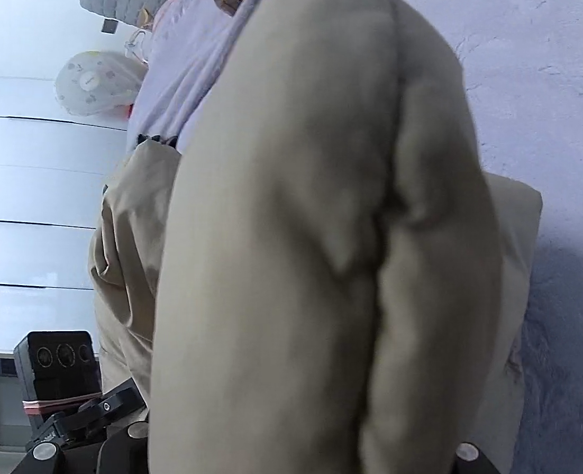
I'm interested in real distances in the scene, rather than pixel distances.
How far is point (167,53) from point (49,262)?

136 cm.

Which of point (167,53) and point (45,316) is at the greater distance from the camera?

Point (45,316).

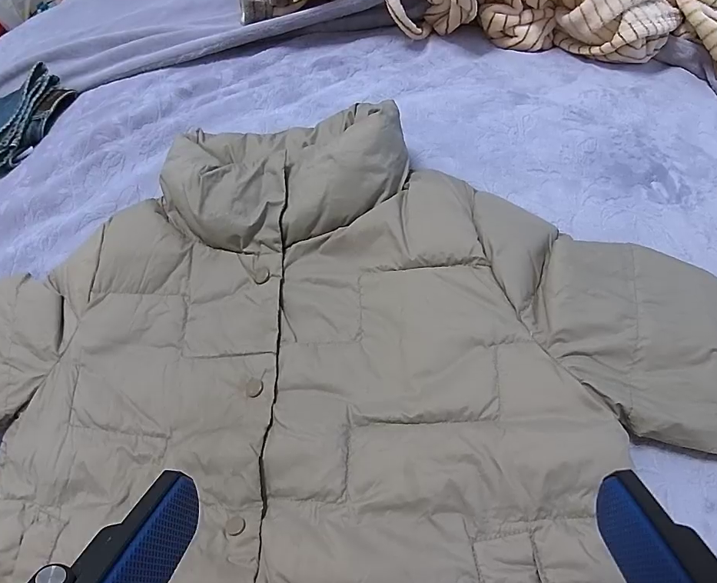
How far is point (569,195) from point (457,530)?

32 cm.

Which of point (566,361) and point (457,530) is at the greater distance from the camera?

Point (566,361).

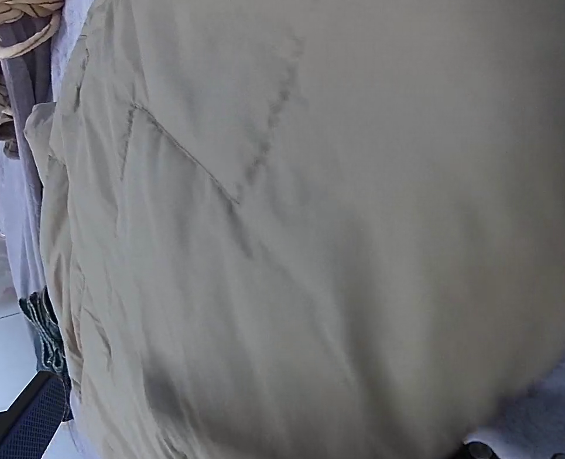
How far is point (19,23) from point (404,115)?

52 cm.

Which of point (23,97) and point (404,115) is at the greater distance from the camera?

Point (23,97).

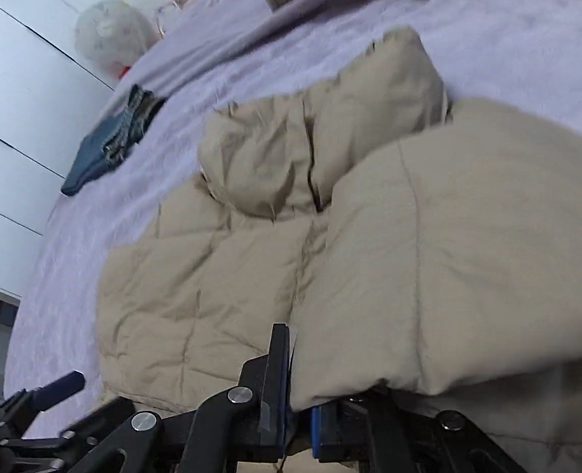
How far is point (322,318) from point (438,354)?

4 cm.

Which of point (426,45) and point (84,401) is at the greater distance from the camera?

Point (84,401).

